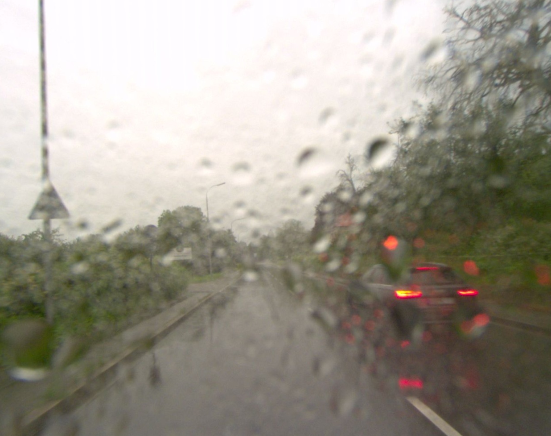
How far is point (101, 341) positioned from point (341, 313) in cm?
691

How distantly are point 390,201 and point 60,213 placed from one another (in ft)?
83.4

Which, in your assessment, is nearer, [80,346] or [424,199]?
[80,346]

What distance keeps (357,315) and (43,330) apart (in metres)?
7.05

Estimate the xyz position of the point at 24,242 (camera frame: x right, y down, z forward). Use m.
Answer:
(-28.45, 2.84, 44.43)

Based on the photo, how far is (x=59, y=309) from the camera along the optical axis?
8.37 m

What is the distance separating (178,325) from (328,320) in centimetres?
396

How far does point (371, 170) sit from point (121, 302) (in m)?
22.8

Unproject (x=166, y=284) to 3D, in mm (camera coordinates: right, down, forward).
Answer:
(-4512, 2750, 16176)

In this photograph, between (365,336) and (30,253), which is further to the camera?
(30,253)

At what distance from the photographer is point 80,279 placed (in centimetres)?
949

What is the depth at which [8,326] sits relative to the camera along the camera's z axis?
21.5ft

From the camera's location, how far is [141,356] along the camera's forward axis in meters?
7.00

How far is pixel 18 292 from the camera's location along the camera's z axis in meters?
6.70

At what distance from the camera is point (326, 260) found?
4347 centimetres

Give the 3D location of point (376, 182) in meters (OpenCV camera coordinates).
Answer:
(7.29, -2.41, 30.54)

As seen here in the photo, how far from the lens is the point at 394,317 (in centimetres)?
733

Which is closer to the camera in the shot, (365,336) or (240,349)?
(240,349)

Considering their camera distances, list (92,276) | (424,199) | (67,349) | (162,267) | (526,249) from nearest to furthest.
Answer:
(67,349), (92,276), (526,249), (162,267), (424,199)

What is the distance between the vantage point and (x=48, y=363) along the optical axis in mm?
6362

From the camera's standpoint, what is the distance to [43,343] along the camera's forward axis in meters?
6.80

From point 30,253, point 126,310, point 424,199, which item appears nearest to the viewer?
point 126,310

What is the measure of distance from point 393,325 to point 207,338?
13.0 ft
